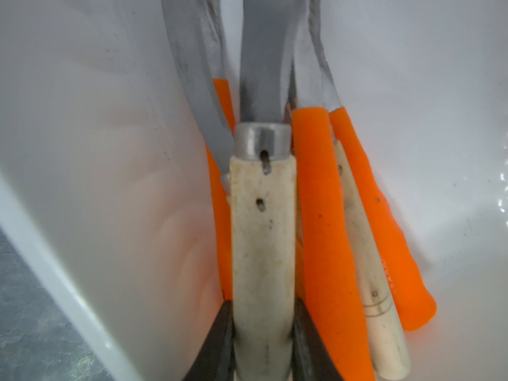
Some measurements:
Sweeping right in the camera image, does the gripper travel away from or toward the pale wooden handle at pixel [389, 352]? toward
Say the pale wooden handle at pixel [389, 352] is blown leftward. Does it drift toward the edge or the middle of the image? the middle
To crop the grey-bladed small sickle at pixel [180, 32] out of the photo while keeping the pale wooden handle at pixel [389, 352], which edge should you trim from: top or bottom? top
